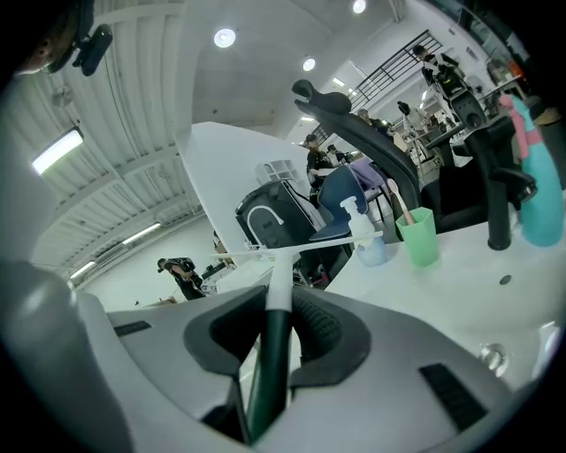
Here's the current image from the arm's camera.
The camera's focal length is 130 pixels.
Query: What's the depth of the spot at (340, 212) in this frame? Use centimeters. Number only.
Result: 109.4
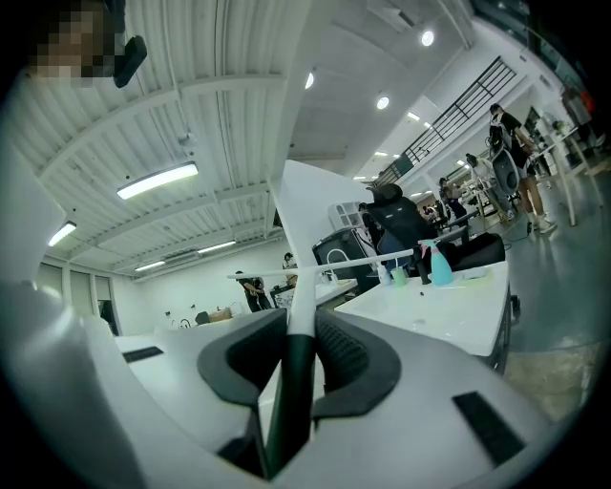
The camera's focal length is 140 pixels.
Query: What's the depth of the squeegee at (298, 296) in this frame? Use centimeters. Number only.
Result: 11.5
